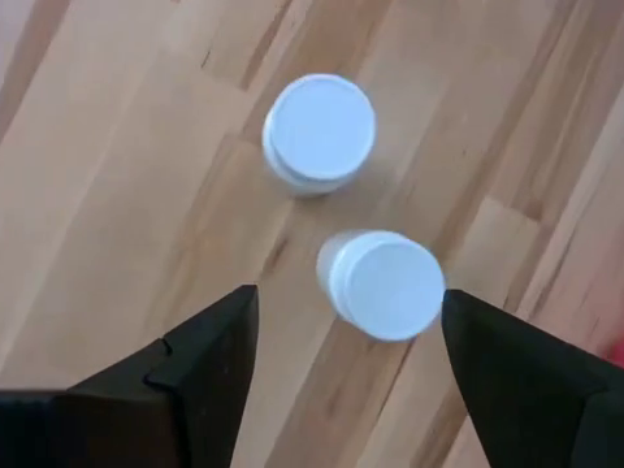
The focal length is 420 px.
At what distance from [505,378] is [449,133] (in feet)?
0.536

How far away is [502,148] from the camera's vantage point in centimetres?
21.9

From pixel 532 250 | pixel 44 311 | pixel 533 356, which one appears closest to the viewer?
pixel 533 356

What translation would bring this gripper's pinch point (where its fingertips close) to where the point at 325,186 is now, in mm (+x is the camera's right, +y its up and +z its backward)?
(-7, 37, -45)

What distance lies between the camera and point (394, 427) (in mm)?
218

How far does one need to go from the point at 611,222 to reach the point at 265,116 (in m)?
0.194

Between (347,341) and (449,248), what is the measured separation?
71 mm

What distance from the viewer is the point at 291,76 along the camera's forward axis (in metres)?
0.208

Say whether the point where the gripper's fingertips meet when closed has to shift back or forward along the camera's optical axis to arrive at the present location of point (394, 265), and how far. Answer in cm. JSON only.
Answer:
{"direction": "forward", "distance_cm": 3.5}

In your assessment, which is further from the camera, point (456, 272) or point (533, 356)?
point (456, 272)

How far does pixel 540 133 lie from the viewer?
22.1 cm

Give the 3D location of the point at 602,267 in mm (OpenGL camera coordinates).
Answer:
(159, -18, -226)

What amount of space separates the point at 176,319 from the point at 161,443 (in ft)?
0.524

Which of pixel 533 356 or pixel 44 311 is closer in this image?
pixel 533 356

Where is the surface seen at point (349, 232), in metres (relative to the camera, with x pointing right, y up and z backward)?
(0.019, 0.001, -0.212)

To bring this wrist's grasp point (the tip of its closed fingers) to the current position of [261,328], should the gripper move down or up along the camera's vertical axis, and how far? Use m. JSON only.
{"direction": "down", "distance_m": 0.027}

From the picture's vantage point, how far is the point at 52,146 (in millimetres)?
199

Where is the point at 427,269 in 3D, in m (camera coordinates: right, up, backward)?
(0.040, -0.012, -0.145)

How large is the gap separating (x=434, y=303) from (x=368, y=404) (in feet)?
0.318

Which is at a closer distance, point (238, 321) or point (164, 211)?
point (238, 321)

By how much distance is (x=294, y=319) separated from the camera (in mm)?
212

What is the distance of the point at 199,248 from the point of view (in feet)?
0.678

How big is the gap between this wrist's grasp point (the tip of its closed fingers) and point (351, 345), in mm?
112

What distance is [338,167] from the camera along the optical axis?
141 mm

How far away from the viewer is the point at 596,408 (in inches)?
2.19

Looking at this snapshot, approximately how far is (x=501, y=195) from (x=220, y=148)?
14.6 centimetres

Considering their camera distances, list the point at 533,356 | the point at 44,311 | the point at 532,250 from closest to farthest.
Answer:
the point at 533,356 → the point at 44,311 → the point at 532,250
